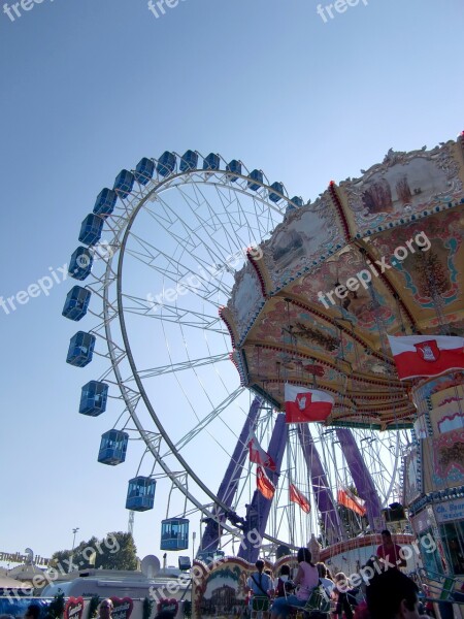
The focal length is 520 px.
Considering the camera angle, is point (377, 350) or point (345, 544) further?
point (345, 544)

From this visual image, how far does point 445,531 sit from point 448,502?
459 millimetres

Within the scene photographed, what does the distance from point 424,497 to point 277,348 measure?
4.39 metres

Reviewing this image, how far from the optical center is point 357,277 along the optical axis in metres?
10.0

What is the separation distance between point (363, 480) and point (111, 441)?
9.32 meters

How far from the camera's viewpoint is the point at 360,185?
8.90 meters

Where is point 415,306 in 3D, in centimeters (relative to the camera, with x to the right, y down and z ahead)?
(383, -5, 1082)

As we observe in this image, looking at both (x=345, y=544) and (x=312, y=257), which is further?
(x=345, y=544)

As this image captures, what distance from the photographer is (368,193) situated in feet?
28.9

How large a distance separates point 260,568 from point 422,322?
6.58 meters

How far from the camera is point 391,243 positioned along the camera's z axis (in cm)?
927

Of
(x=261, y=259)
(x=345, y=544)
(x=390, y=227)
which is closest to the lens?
(x=390, y=227)

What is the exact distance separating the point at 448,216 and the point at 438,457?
440 cm

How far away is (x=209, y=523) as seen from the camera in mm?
19484

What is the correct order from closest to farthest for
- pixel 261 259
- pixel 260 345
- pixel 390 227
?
pixel 390 227 < pixel 261 259 < pixel 260 345

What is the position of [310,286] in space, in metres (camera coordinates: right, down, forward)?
(1.55, -0.46, 10.19)

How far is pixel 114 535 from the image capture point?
50.2 metres

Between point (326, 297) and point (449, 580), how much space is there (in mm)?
5832

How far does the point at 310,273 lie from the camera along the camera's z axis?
9.61 metres

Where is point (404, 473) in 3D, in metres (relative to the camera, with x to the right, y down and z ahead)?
(3.73, 3.53, 11.17)

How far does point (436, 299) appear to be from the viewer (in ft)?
34.6

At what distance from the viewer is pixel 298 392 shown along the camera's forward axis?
418 inches

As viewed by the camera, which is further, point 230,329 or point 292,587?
point 230,329
